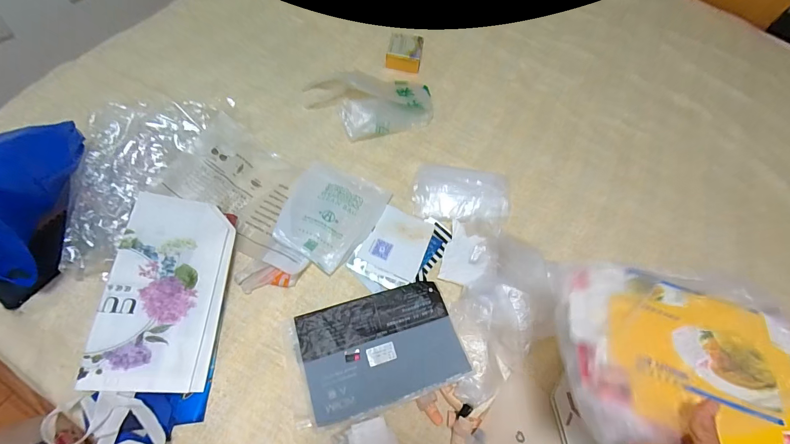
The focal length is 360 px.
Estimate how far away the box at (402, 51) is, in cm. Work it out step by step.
Edge pixels: (408, 34), (400, 71)
Physical span: about 9.1 cm
Span in the image = sqrt((408 - 400)^2 + (71 - 34)^2) = 38 px
Depth = focal length * physical span / span in the image = 360 * 9.1 / 38 = 86.2 cm
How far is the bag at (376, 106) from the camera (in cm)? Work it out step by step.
Edge pixels: (307, 107), (425, 85)
Physical span: about 27.8 cm
Span in the image = sqrt((425 - 307)^2 + (107 - 85)^2) = 120 px
Depth = focal length * physical span / span in the image = 360 * 27.8 / 120 = 83.4 cm
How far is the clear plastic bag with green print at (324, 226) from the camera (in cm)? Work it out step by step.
Edge pixels: (362, 179), (309, 260)
Physical span: about 19.3 cm
Span in the image = sqrt((362 - 309)^2 + (260 - 179)^2) = 97 px
Depth = focal length * physical span / span in the image = 360 * 19.3 / 97 = 71.6 cm
